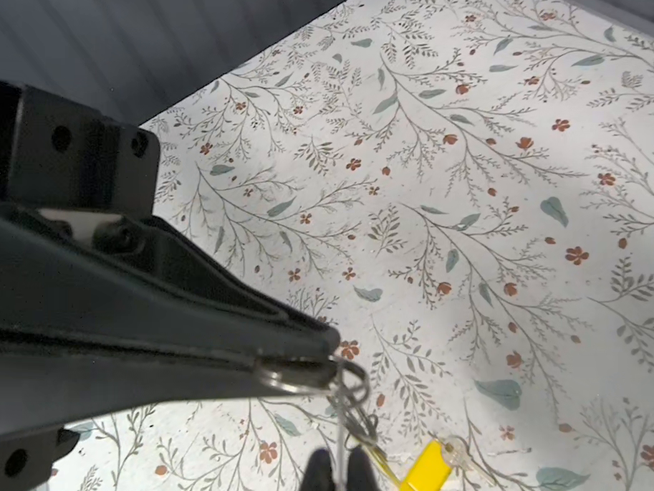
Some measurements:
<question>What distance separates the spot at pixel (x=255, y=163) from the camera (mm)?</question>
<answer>573 millimetres</answer>
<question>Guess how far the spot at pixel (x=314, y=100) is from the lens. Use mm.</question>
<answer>602 millimetres</answer>
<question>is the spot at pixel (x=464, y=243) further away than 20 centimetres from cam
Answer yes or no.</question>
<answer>yes</answer>
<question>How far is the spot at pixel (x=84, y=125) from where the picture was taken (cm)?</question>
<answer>14.0 centimetres</answer>
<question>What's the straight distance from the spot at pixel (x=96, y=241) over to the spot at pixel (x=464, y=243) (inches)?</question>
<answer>13.8 inches</answer>
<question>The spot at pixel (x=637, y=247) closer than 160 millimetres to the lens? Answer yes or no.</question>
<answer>no</answer>
